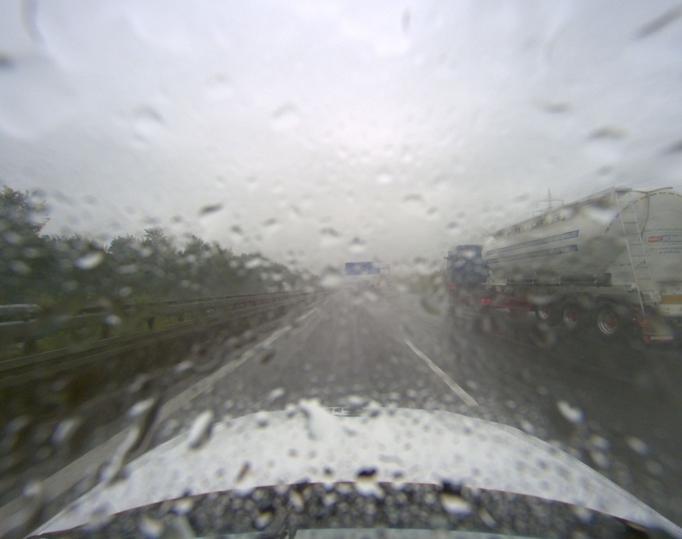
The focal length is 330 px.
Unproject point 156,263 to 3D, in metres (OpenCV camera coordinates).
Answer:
(-28.34, -0.80, 50.72)

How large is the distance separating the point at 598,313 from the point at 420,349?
4.91m

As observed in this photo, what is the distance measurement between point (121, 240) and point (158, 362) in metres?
50.2

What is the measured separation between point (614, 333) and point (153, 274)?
179 feet

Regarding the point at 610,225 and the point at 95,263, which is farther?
the point at 95,263

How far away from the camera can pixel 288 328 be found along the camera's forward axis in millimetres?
12171

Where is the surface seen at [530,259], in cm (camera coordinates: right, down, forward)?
(659, -30, 1131)

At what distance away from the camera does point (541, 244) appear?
10.5 m

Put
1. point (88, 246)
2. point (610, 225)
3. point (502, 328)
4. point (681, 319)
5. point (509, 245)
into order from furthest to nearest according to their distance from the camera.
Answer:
point (88, 246) → point (502, 328) → point (509, 245) → point (610, 225) → point (681, 319)

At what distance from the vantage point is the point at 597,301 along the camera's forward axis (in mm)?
7965

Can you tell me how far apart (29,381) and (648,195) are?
1143 cm

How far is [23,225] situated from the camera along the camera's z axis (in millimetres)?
31275

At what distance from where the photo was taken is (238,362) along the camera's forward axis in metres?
6.51

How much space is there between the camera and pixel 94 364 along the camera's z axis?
5317 mm

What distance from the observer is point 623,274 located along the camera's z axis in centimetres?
762

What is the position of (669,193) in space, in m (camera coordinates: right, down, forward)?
(7.03, -1.59, 7.00)

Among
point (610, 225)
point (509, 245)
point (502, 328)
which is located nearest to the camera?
point (610, 225)

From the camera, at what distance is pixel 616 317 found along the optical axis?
25.2 ft

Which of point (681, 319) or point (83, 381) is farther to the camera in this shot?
point (681, 319)

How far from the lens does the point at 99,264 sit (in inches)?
1490

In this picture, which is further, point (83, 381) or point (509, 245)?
point (509, 245)

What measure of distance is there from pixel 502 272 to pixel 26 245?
130ft

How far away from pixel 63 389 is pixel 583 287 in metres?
12.1
